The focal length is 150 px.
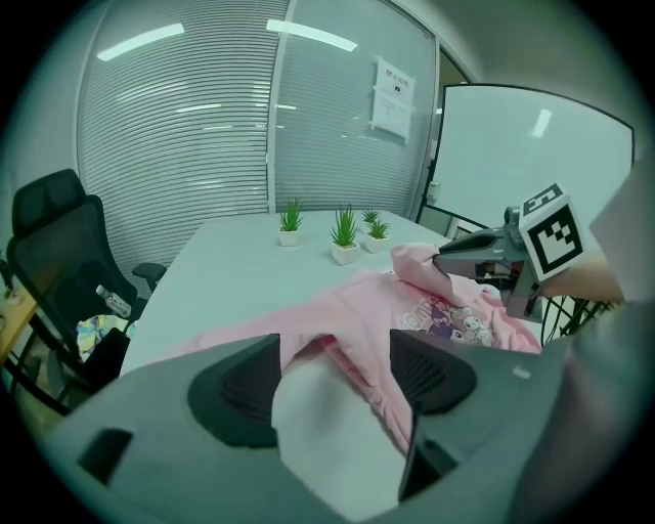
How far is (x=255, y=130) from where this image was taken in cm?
51.6

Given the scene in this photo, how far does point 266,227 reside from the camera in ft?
1.719

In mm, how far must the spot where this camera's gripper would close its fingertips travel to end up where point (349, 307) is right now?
120

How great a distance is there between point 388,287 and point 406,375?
0.220 m

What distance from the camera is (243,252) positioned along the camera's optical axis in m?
0.368

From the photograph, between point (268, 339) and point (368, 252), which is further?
point (368, 252)

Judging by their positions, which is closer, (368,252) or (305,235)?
(368,252)

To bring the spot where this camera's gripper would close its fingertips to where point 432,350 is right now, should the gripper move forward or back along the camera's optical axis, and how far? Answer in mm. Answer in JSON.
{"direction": "back", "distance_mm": 56}

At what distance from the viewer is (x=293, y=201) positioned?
0.767 metres

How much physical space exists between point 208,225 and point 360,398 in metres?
0.716

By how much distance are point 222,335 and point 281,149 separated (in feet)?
2.503

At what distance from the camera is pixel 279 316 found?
20.5 centimetres

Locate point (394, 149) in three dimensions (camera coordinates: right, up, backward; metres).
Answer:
(0.408, 0.720, -0.847)

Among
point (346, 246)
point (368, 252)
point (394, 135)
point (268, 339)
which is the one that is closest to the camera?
point (268, 339)

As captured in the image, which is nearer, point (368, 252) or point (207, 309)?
point (207, 309)

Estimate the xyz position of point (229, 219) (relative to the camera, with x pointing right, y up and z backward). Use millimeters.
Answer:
(-441, 174, -586)

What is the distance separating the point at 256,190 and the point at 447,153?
1158mm

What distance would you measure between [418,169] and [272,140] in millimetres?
1046

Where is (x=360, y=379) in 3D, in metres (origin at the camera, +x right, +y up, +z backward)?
(0.032, -0.132, -0.144)

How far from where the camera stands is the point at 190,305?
0.671ft

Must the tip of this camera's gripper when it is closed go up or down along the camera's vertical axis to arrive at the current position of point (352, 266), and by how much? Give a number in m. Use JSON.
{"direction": "up", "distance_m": 0.037}

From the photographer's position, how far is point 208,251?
35.6 cm

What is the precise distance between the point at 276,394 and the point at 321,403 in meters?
0.049

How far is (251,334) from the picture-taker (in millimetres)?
182

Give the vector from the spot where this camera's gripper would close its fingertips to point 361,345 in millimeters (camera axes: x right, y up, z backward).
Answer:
(27, -47, -55)

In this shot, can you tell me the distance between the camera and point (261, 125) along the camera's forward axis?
51.4 centimetres

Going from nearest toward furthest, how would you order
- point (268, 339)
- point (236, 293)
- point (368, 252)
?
point (268, 339) < point (236, 293) < point (368, 252)
